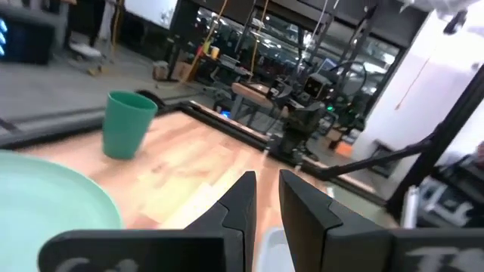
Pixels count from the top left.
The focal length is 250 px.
In camera coordinates, the plate at (54, 202) has a depth of 280 mm.
To center on the plate at (54, 202), the arm must translate left.
The lateral move that lines the hand up with the teal cup is 188 mm left.
